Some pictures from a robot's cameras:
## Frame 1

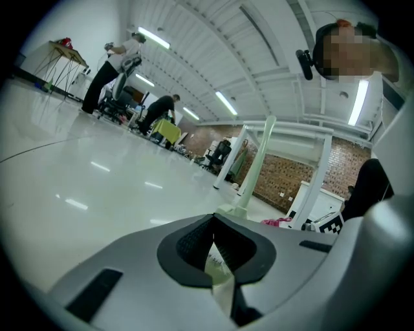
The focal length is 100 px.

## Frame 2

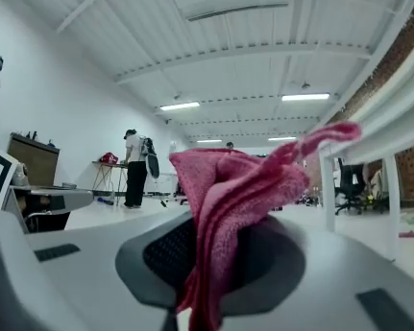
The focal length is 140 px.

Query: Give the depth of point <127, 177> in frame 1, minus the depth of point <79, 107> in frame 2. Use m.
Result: -2.0 metres
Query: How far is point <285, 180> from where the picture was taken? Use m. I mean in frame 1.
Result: 2.2 metres
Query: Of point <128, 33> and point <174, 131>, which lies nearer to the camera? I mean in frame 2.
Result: point <128, 33>
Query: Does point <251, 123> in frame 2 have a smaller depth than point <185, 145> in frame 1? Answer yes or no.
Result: yes
